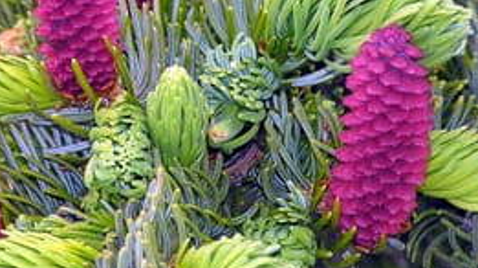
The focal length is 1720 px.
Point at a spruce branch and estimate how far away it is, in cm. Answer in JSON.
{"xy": [352, 11], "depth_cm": 37.7}
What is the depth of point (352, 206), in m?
0.369
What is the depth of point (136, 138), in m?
0.375
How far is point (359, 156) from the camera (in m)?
0.364
